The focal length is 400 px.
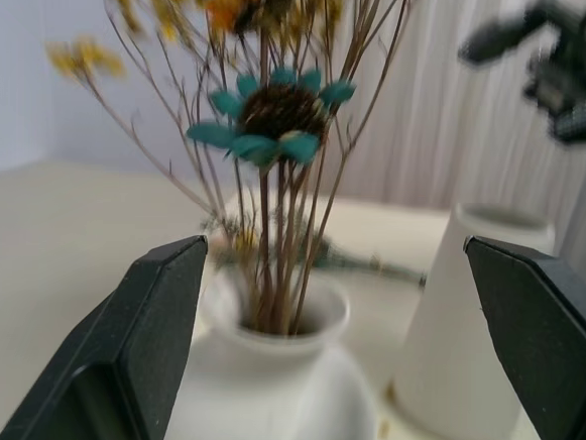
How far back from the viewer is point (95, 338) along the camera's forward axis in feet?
0.20

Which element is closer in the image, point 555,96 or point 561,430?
point 561,430

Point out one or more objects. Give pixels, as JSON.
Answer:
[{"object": "teal flower", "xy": [275, 119]}]

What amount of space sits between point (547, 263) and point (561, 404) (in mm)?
25

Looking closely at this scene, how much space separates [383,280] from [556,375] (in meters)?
0.39

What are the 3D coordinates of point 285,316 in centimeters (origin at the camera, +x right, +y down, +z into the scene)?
(-0.5, 7.1, 29.2)

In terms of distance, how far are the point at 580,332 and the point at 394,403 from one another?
232 mm

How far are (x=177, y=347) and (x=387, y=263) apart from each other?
0.44m

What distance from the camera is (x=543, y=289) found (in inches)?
2.83

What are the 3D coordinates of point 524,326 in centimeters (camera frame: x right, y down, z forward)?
(4.6, 2.1, 7.7)

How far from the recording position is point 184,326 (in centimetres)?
8.5

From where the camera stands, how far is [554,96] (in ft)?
0.80

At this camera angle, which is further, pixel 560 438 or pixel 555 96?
pixel 555 96

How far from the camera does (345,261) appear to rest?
48.7 centimetres

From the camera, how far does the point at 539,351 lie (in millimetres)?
73

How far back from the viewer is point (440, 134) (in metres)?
1.30

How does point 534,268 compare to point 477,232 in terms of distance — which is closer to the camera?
point 534,268

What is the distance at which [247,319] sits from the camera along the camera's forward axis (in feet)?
0.96
